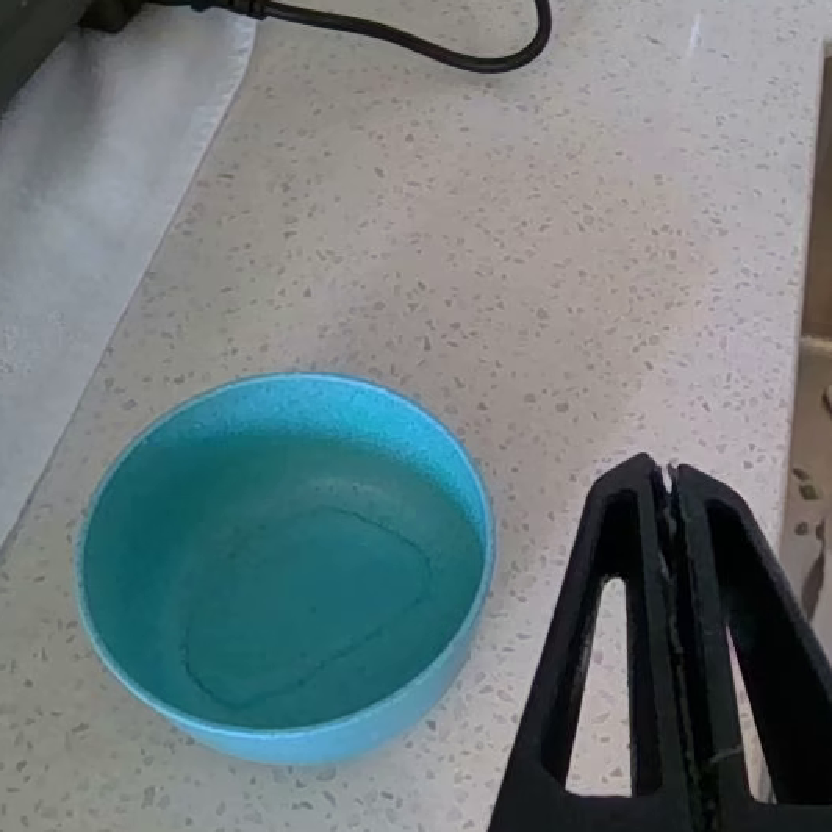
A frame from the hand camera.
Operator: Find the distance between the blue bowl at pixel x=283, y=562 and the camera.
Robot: Estimated at 31.6 centimeters.
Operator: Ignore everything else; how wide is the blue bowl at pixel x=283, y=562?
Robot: I'd say 11.1 centimeters.
